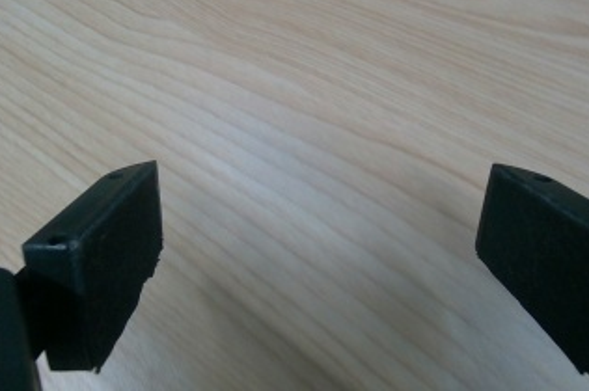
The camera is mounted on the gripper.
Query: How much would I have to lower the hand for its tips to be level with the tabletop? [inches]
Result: The drop is 0.7 inches.
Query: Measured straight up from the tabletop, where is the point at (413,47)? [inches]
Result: It's 0.0 inches up.
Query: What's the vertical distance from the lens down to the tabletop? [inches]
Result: It's 4.6 inches up.
